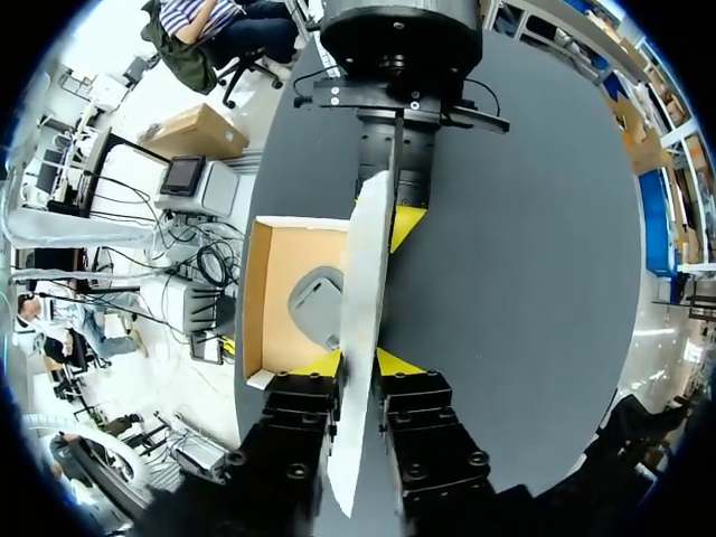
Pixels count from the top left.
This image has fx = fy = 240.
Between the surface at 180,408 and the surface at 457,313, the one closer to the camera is the surface at 457,313.
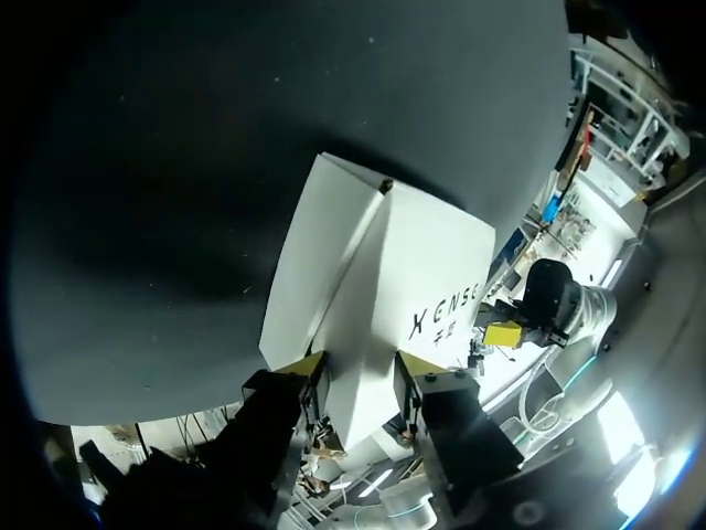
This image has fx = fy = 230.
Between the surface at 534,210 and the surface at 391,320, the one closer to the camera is the surface at 391,320.
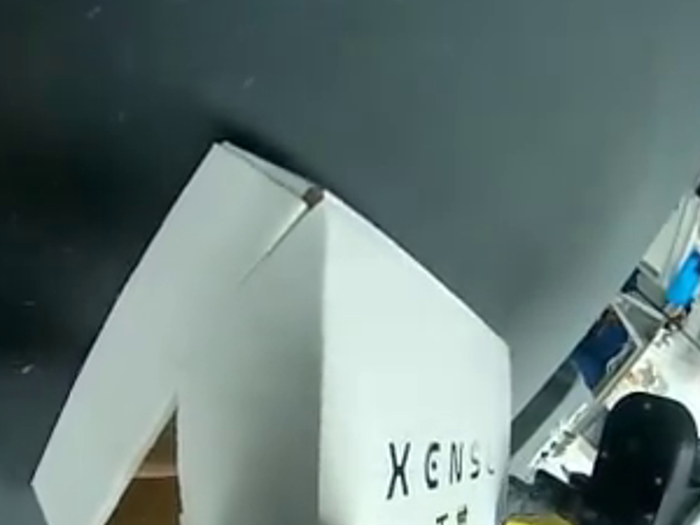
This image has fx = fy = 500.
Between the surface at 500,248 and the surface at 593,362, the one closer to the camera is the surface at 500,248.
